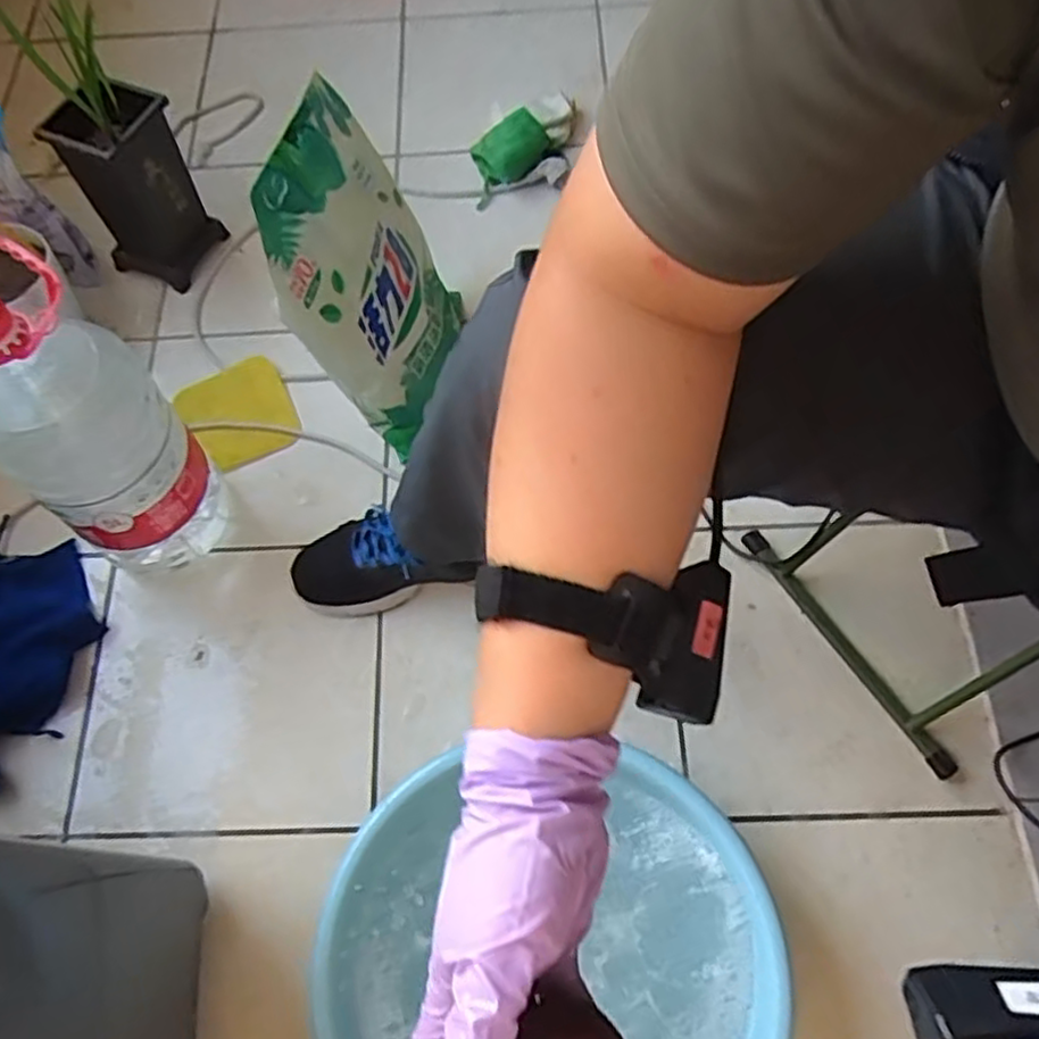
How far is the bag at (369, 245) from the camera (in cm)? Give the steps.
Endpoints: (314, 75), (403, 461)
Real size ≈ 42.0 cm
Size in pixels = √((403 - 314)² + (461 - 75)²) = 396 px
Focal length ≈ 780 px
Distance from the camera = focal length × real size / size in pixels = 780 × 42.0 / 396 = 82.7 cm
